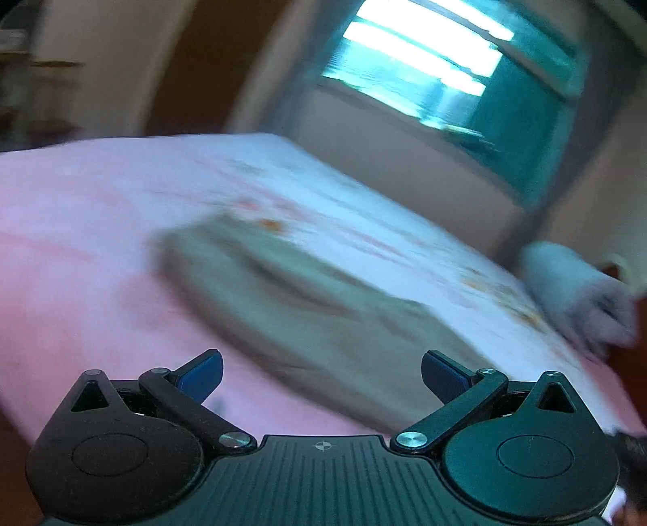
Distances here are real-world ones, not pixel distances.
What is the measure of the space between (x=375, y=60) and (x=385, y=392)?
2.040 metres

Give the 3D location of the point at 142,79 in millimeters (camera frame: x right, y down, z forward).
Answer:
(-1347, -1503, 1569)

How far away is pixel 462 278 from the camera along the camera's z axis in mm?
776

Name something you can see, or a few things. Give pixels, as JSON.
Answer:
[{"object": "window", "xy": [420, 65]}]

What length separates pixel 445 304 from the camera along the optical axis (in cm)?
55.4

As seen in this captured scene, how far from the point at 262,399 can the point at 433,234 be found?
1.068m

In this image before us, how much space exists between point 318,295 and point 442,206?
1.651 meters

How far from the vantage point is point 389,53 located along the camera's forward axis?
1.528 meters

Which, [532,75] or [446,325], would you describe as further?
[532,75]

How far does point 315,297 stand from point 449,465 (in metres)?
0.290

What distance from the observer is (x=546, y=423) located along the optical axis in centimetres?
5.6

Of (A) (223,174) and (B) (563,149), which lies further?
(B) (563,149)

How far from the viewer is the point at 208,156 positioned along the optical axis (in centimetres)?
64.1

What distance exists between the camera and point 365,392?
0.809 ft

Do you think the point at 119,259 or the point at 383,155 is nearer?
the point at 119,259

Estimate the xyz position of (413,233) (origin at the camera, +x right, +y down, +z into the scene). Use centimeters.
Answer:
(28.1, -15.2, 92.1)

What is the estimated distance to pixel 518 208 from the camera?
5.448 feet

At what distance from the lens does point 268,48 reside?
4.894 ft
